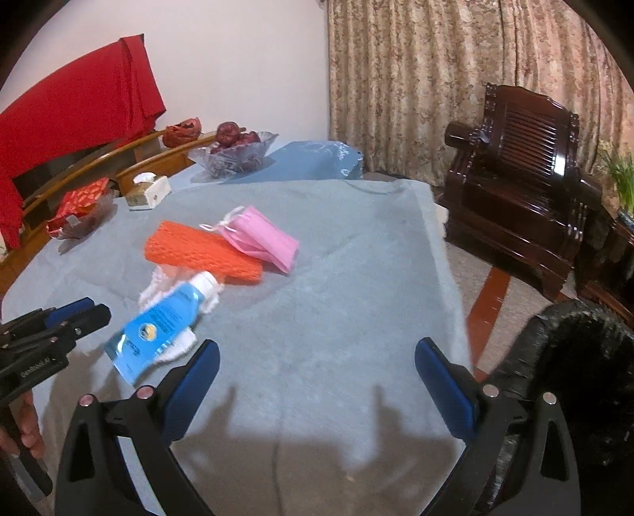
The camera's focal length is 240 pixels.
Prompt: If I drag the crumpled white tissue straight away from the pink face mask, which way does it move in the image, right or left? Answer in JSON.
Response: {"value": "left"}

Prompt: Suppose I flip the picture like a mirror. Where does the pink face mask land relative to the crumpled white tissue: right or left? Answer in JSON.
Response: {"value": "left"}

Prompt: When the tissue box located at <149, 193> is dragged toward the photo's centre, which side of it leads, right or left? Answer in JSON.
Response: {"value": "right"}

